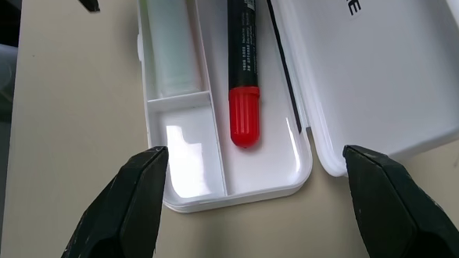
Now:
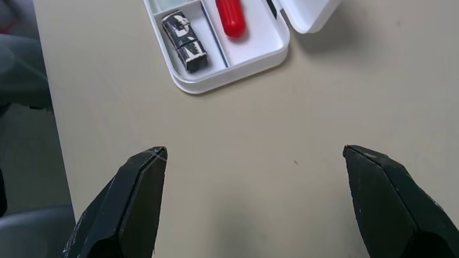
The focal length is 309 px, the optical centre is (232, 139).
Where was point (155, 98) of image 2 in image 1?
hidden
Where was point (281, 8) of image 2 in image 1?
[308, 127]
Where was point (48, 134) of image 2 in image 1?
hidden
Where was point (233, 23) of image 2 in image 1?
[243, 132]
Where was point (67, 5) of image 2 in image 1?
[56, 65]
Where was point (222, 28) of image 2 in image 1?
[230, 132]
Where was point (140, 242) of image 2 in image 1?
on the gripper
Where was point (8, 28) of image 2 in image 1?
hidden
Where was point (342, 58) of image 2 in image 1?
hidden
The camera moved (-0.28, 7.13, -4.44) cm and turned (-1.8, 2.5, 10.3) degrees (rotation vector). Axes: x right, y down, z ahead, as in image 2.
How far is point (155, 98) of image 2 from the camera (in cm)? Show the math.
Same point in image 1: hidden, so can't triangulate
Estimated depth ≈ 21.1 cm
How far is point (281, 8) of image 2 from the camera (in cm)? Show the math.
Same point in image 1: (308, 127)
Lens distortion: small
Without the rotation = (308, 127) rotated by (1.8, -2.5, -10.3) degrees = (290, 105)
Disparity in y = 105 - 8 = 97 px
Pixels from centre = 105 - 139 = -34 px
Depth = (focal length * move down - pixels from centre * move ahead) / disparity = (309 * 7.13 - (-34) * (-4.44)) / 97 = (2203.17 - 150.96) / 97 = 2052.21 / 97 = 21.2 cm
